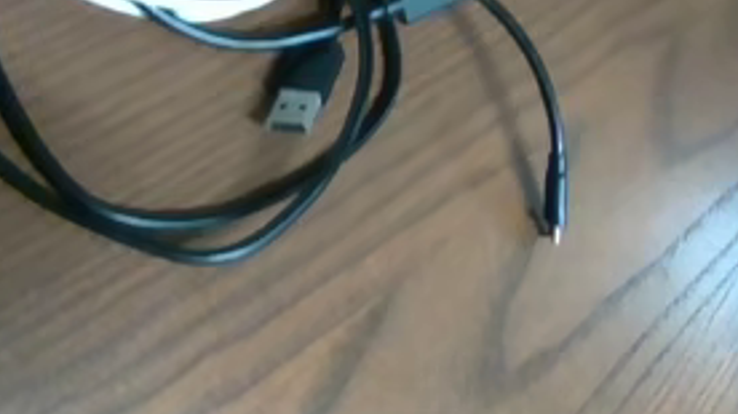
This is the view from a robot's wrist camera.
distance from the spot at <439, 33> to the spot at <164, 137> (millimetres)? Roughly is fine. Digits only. 111
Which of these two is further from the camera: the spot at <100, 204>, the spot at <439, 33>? spot at <439, 33>
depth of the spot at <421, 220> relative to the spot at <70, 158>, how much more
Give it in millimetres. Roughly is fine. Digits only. 58
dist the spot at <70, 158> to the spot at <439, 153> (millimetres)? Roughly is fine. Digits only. 121
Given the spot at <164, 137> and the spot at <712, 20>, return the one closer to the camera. spot at <164, 137>
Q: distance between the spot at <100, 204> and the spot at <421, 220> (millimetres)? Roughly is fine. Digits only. 103
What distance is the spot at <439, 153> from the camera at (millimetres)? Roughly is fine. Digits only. 291
